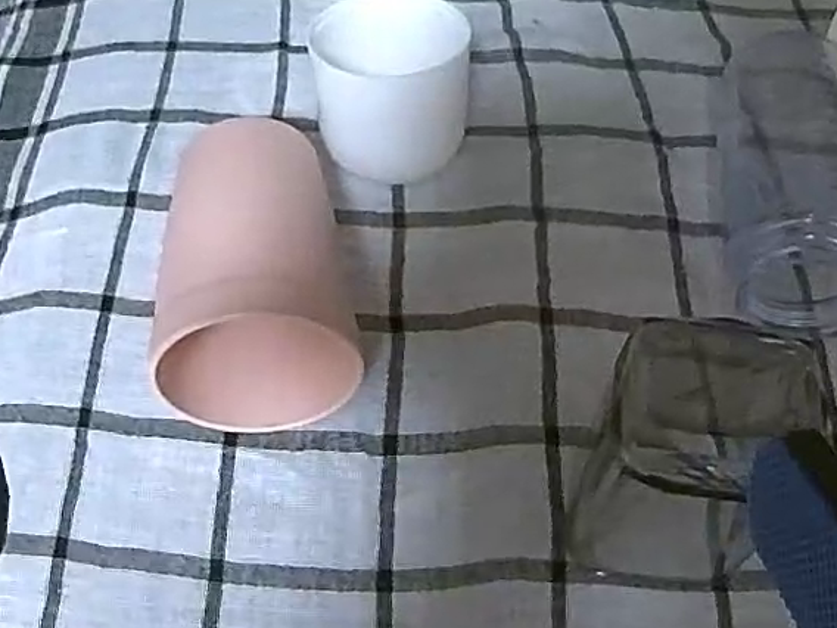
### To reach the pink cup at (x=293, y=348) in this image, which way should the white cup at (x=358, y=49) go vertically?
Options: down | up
down

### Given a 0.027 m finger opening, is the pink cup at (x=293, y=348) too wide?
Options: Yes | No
Yes

